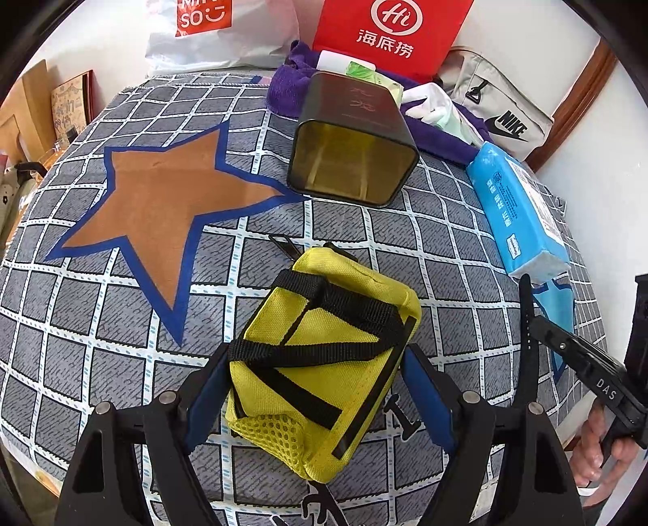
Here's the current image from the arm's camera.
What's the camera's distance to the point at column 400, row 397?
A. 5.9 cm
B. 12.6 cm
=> B
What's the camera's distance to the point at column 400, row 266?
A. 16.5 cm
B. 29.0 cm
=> A
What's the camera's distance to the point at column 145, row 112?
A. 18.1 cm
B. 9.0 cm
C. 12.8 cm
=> A
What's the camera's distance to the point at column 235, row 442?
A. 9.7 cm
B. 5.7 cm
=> A
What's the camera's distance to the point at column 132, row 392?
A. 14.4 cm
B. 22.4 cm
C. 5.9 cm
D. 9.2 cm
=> D
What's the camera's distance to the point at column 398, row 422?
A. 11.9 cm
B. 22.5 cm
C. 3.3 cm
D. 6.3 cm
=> A
